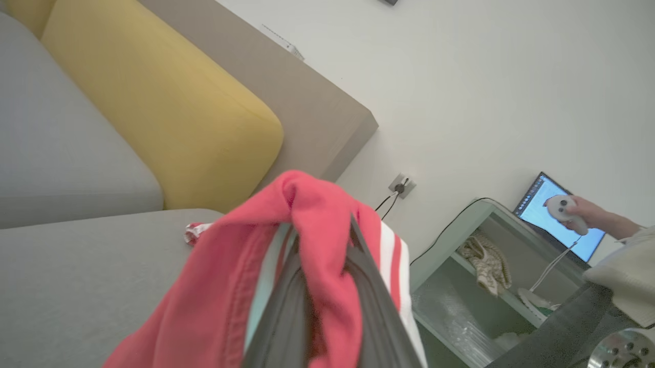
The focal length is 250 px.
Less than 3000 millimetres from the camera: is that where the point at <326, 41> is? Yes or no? Yes
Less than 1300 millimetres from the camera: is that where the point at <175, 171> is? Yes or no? Yes
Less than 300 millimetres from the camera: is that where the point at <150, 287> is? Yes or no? No
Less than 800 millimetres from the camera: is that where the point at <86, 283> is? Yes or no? Yes
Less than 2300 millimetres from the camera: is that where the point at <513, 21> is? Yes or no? Yes
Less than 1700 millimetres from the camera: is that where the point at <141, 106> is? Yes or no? Yes
